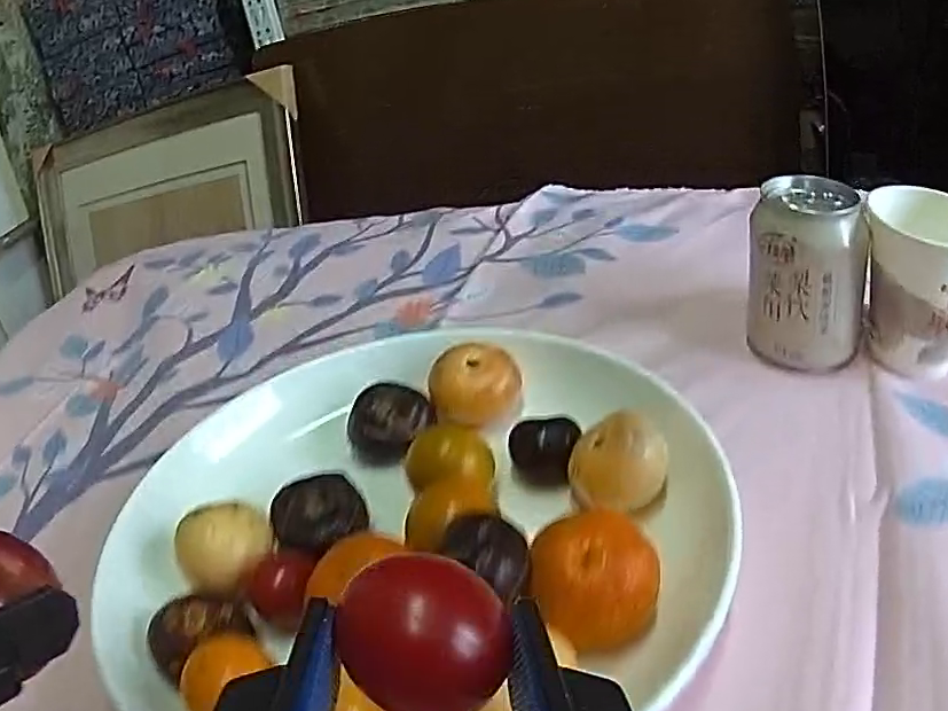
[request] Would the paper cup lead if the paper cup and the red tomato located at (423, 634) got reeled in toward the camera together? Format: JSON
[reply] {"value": "no"}
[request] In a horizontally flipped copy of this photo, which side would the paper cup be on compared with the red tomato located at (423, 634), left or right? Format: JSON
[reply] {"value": "left"}
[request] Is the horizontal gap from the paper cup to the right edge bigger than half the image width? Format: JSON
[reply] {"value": "no"}
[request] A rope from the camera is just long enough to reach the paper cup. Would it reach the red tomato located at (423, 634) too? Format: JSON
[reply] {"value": "yes"}
